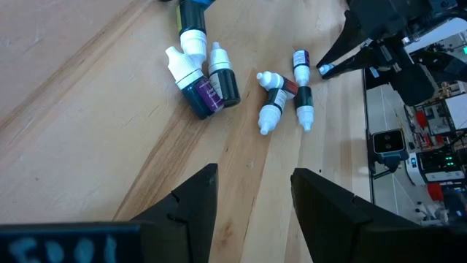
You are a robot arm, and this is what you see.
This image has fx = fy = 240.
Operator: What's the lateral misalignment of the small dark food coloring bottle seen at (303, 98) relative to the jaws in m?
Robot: right by 0.045 m
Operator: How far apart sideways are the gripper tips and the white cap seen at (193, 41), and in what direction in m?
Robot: left by 0.032 m
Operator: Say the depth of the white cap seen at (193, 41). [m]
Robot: 0.125 m
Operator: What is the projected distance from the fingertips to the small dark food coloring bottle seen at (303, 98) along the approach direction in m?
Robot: 0.092 m
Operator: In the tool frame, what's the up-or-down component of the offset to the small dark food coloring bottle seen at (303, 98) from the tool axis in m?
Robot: up by 0.017 m
